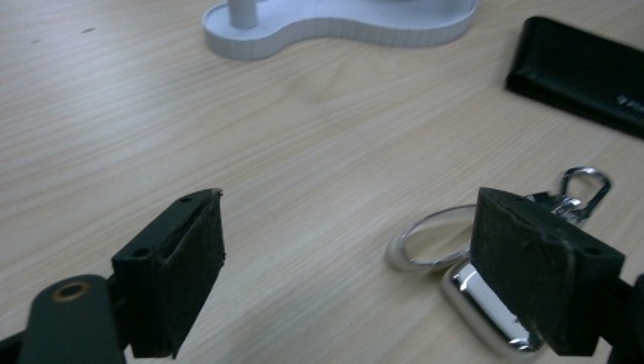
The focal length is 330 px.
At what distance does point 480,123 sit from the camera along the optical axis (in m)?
0.218

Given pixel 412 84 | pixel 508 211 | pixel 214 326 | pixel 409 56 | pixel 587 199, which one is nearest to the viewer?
pixel 508 211

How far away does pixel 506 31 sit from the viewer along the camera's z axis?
30.2 centimetres

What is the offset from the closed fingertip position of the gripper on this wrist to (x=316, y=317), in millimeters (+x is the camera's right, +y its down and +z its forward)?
(-12, 47, 20)

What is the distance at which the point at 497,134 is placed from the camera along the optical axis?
0.212 metres

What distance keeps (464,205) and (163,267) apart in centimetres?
14.9

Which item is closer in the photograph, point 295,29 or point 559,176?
point 559,176

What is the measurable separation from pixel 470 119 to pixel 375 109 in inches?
2.53

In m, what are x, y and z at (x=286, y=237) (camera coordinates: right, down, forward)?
(-0.017, 0.026, 0.153)

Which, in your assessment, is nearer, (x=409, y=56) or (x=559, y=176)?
(x=559, y=176)

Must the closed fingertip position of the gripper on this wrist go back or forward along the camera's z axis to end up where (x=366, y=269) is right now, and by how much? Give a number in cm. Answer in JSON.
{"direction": "forward", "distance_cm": 3.4}

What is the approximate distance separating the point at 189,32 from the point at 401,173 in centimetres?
19.0

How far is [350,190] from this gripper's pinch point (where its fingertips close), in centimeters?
6.0

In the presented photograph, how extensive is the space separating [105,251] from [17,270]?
31mm

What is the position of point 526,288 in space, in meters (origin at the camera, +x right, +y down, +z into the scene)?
(0.047, 0.025, 0.076)

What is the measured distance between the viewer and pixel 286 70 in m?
0.230

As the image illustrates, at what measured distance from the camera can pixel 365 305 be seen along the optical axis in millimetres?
138

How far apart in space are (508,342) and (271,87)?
0.612 ft

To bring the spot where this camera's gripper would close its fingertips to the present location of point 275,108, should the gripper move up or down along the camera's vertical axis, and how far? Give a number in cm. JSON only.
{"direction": "up", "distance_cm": 5.4}

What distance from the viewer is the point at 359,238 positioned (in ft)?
0.514

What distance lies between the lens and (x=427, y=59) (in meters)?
0.257

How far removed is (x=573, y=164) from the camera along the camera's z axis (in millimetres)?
203

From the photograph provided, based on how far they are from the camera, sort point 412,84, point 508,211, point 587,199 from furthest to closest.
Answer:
point 412,84, point 587,199, point 508,211

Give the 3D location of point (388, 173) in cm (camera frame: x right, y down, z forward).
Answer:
(3.6, -0.5, 18.3)

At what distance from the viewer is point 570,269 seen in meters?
0.063

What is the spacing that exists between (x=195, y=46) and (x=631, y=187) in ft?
0.975

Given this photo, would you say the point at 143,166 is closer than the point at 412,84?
Yes
